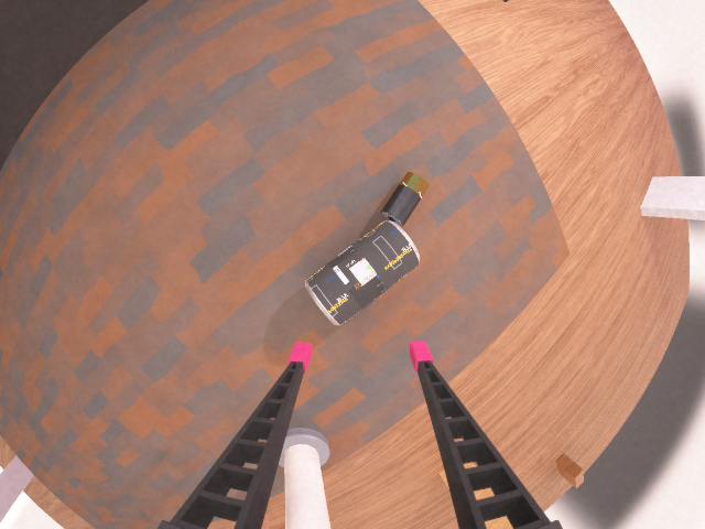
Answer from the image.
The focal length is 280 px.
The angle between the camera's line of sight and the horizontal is 76 degrees.
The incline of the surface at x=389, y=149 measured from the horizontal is 0 degrees.
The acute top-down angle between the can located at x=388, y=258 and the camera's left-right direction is 36 degrees.
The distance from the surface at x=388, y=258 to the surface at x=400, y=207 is 7 centimetres.
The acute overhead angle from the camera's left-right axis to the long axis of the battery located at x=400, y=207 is 56 degrees.
